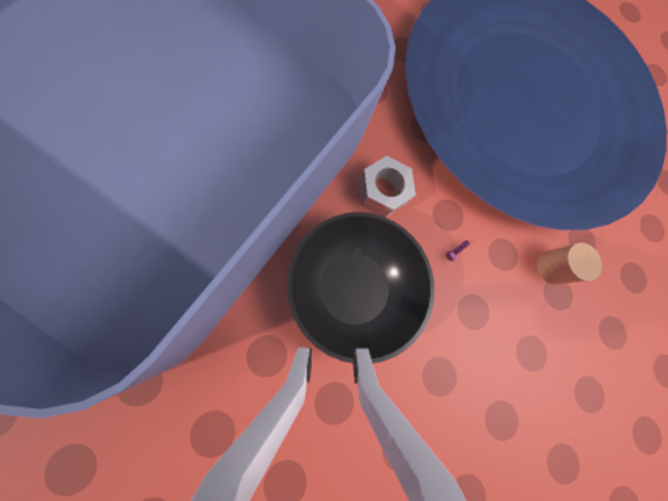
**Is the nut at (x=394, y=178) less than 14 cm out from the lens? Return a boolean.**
False

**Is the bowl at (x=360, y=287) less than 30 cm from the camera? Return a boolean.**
True

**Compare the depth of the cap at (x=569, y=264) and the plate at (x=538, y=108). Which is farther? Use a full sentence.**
Of the cap at (x=569, y=264) and the plate at (x=538, y=108), the one with the larger depth is the plate.

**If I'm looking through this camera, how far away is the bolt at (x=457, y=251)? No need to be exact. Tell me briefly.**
The bolt at (x=457, y=251) sits 25 cm from the camera.

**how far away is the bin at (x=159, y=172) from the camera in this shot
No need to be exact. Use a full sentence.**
The camera is separated from the bin at (x=159, y=172) by 23 cm.

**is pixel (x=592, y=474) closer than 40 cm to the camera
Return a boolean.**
True

